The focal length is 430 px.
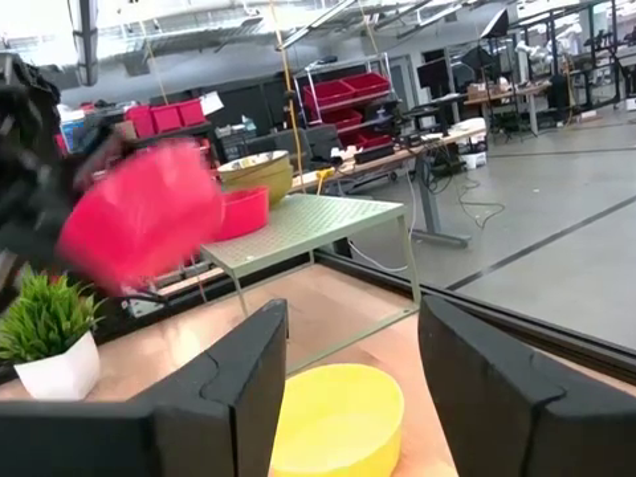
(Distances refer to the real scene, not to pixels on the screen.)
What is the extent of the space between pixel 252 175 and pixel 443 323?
59.9 centimetres

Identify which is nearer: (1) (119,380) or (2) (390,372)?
(2) (390,372)

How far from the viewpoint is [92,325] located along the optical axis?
0.546m

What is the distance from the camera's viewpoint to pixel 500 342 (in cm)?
7.8

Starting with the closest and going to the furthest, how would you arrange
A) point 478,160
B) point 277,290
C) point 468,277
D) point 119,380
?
1. point 119,380
2. point 277,290
3. point 468,277
4. point 478,160

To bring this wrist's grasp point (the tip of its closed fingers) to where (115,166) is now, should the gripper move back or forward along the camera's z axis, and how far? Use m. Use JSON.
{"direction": "forward", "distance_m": 0.246}

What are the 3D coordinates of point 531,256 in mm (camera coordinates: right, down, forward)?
(1191, 99, 2415)

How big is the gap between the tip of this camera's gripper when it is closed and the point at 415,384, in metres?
0.326

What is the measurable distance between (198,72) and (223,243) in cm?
421.5

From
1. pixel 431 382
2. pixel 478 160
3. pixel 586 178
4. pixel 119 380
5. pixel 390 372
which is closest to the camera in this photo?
pixel 431 382

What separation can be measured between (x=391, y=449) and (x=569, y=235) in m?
2.681

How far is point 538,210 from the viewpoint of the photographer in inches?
118.99

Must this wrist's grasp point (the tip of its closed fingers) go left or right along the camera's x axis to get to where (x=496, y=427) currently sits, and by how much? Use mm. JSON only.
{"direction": "right", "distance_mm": 21}

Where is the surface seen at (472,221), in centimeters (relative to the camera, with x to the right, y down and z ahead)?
(110.9, -12.0, 312.0)

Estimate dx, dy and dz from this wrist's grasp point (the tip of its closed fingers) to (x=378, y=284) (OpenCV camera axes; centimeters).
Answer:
(8.1, 4.9, 53.4)

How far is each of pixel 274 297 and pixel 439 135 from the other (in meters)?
2.313

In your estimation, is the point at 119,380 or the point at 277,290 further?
the point at 277,290

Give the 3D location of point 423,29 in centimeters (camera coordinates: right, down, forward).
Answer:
(111.8, -222.4, 458.5)

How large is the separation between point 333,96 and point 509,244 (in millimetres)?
1775

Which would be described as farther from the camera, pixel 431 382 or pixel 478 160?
pixel 478 160

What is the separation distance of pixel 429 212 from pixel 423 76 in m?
2.042

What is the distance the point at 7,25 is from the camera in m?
3.445

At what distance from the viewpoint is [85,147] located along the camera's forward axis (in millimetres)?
330

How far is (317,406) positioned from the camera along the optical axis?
1.209ft

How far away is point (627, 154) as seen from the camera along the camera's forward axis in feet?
12.235

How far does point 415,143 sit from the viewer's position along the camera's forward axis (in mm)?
2598

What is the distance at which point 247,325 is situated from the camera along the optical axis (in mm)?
87
